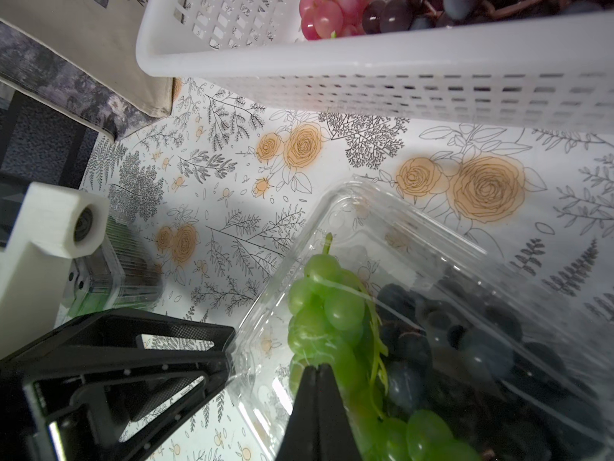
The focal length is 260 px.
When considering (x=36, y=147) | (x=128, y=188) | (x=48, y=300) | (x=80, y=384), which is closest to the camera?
(x=80, y=384)

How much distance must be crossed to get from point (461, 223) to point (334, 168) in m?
0.101

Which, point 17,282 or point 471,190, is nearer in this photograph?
point 17,282

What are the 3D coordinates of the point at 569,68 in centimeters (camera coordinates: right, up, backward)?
(6.7, 3.9, -6.5)

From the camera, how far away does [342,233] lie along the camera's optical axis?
19.8 cm

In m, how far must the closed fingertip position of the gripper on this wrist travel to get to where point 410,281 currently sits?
0.100

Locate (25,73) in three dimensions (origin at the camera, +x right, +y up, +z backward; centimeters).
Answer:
(-35.9, 18.7, -34.0)

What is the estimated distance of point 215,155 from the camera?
29.6cm

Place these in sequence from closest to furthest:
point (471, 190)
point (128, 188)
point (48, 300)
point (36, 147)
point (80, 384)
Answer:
point (80, 384) → point (48, 300) → point (471, 190) → point (128, 188) → point (36, 147)

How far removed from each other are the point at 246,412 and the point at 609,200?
0.887 ft

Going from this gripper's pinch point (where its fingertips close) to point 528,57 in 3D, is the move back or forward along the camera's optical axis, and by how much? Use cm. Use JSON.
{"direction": "back", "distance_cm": 2.7}

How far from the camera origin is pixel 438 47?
80 millimetres

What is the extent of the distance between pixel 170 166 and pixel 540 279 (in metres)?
0.379

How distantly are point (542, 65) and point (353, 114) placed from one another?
0.512 feet

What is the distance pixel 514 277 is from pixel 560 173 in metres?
0.060

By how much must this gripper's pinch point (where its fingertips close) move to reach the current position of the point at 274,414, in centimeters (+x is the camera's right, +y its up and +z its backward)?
(-2.8, -8.2, -10.6)

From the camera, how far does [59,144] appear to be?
1.637ft

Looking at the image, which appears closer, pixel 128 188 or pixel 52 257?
pixel 52 257

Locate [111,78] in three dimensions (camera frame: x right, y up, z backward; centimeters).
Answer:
(-24.0, 17.3, -32.4)

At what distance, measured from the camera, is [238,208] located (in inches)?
10.32

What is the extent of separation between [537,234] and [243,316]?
0.219 meters

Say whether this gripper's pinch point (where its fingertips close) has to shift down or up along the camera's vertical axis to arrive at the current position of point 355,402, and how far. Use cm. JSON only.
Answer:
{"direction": "down", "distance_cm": 2.0}

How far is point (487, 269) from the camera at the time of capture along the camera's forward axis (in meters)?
0.148

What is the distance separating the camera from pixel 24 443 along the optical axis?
10.4cm

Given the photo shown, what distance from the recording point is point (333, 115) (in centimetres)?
22.3

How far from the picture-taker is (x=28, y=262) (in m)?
0.119
